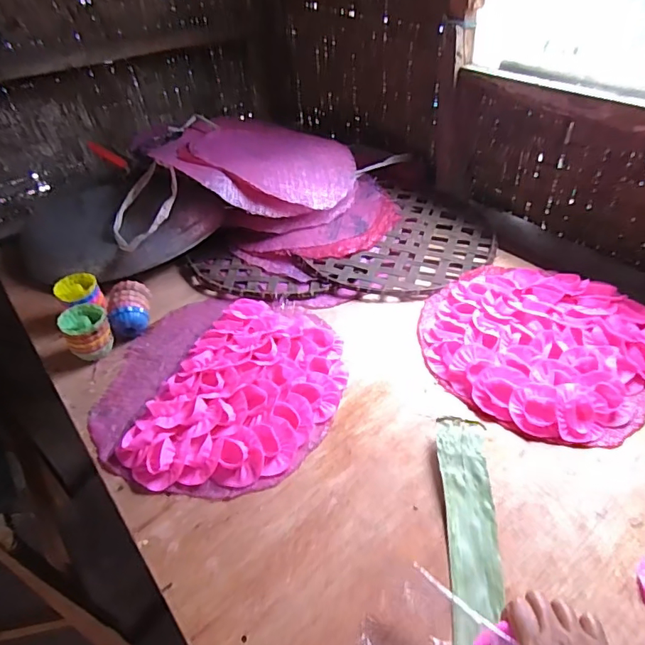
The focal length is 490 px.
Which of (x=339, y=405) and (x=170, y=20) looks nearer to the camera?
(x=339, y=405)

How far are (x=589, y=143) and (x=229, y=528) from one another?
0.837m

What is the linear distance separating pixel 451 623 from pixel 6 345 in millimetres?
1299

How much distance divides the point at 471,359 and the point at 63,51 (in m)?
1.204

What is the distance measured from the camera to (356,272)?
0.839 m

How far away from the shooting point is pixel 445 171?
100.4 cm

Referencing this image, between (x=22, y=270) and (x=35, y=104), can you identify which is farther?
(x=35, y=104)

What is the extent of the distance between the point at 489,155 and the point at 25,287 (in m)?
0.944

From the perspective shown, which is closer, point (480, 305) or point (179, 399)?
point (179, 399)

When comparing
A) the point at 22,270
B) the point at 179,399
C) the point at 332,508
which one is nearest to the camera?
the point at 332,508

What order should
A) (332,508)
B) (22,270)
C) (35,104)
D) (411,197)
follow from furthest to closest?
(35,104) > (411,197) > (22,270) > (332,508)

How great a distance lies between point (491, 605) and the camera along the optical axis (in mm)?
468

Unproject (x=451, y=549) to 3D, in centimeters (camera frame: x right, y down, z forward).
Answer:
(13.3, 23.4, 50.5)

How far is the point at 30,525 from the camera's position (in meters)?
1.056

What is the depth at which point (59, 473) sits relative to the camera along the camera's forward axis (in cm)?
149.0

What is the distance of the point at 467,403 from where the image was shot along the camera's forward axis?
2.087ft

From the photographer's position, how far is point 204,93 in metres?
1.434

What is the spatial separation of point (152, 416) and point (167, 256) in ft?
1.168

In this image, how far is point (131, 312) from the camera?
0.737 m

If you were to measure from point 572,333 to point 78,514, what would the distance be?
1.458 meters

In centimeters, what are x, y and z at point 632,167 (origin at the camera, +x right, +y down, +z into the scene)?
(51.2, -25.5, 80.8)

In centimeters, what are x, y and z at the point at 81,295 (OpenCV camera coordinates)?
(-37.8, -4.3, 76.6)

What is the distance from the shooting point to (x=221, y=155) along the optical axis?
35.01 inches
